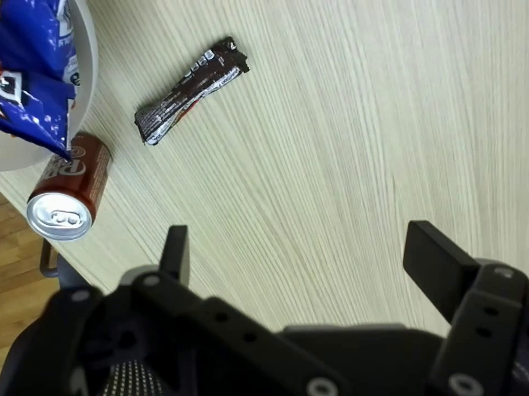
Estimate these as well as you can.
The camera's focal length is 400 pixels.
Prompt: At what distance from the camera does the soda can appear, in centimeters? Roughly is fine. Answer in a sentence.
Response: The z-distance from the camera to the soda can is 35 cm.

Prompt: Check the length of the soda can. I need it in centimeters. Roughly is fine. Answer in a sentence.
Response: At full length, the soda can measures close to 11 cm.

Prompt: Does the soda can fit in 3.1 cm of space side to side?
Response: No

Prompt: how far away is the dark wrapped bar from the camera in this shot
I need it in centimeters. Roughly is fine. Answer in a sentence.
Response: Judging by eye, the dark wrapped bar is 38 cm from the camera.

